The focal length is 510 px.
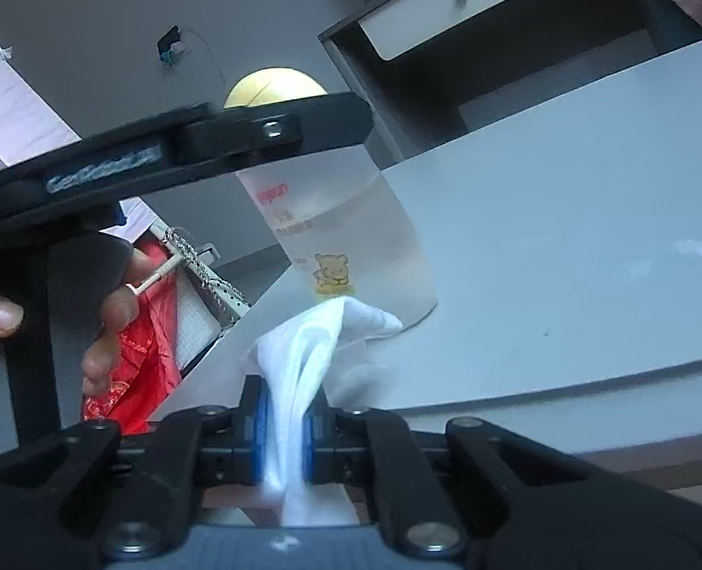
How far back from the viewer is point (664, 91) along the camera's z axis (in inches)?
12.47

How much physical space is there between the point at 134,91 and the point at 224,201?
2.459 feet

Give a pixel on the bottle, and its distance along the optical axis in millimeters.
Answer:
[344,232], 222 millimeters

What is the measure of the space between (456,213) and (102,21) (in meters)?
2.477

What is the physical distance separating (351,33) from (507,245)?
4.093ft

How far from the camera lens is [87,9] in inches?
80.09

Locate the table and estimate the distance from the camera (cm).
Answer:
[634, 253], 19.1 cm

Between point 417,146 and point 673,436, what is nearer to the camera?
point 673,436

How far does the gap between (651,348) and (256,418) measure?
12.2 centimetres

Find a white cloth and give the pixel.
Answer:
[309,348]

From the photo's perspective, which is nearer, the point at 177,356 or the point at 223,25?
the point at 177,356

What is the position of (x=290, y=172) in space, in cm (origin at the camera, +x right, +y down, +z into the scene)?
(-2.5, -4.6, 20.8)

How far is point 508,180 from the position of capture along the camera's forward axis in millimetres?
352

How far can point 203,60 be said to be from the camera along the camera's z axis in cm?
207.5

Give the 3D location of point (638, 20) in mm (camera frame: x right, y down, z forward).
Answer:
(961, -830, 1306)

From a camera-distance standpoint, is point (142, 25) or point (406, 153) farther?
point (142, 25)

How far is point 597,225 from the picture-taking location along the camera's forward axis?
0.228 m

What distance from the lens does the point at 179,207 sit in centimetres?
267.9

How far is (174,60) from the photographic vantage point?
2.116m

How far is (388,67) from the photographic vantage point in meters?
1.490
